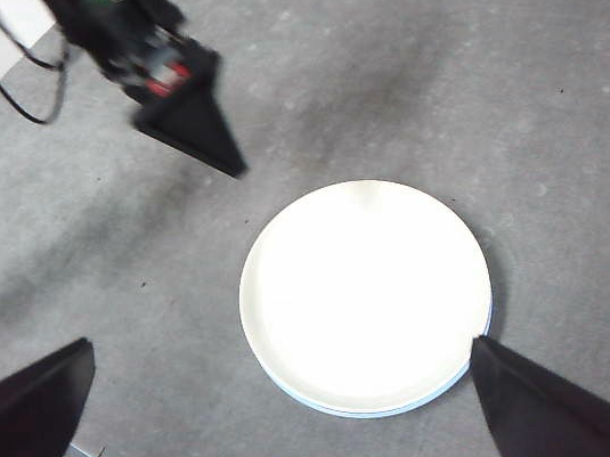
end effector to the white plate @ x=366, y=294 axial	28.7 centimeters
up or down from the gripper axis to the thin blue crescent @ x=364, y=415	down
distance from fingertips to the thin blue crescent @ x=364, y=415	28.0 centimeters
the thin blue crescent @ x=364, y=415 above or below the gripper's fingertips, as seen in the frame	below
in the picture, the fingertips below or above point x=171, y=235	below
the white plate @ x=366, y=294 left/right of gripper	right
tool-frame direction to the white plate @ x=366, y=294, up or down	down
